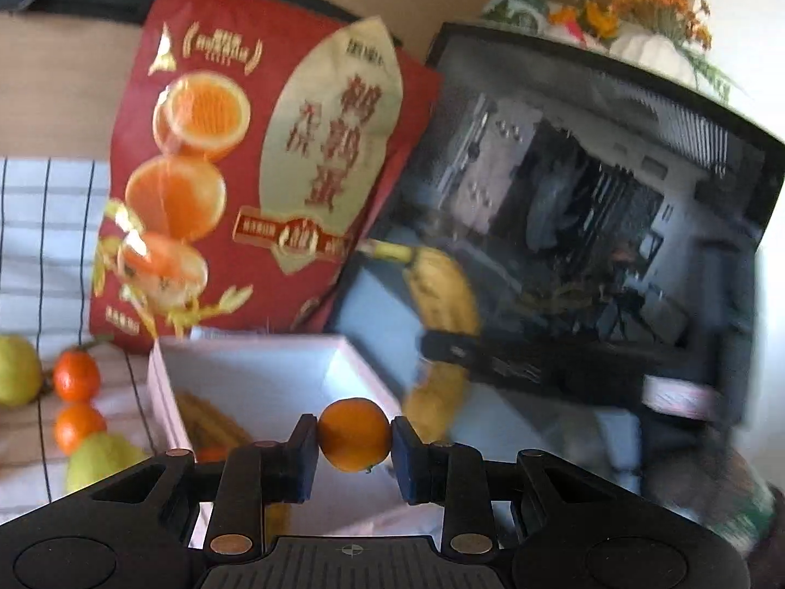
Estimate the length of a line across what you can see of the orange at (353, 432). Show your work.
Physical size ≈ 2.5 cm
Opposite edges: (346, 398), (361, 469)
Size in the image = √((361 − 346)² + (469 − 398)²) = 73 px
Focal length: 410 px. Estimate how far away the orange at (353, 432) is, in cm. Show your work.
Distance from the camera = focal length × physical size ÷ size in the image = 410 × 2.5 ÷ 73 = 14.0 cm
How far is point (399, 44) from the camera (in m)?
0.369
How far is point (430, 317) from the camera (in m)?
0.260
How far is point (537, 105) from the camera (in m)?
0.307
